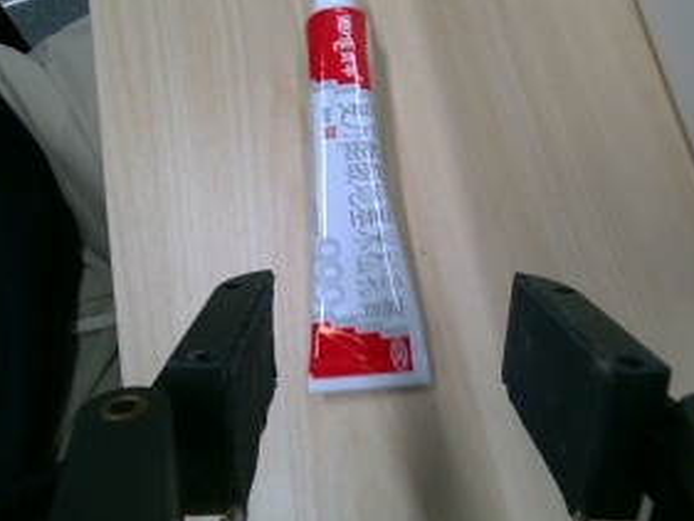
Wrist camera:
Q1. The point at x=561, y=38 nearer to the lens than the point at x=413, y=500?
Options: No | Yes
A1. No

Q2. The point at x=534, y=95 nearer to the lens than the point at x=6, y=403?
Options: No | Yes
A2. Yes

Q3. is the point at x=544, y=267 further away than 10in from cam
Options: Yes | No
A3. No

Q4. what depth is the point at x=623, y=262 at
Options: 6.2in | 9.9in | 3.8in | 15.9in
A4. 6.2in

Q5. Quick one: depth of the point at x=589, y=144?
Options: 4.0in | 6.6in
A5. 6.6in

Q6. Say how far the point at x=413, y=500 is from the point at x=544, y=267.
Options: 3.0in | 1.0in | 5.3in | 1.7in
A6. 3.0in

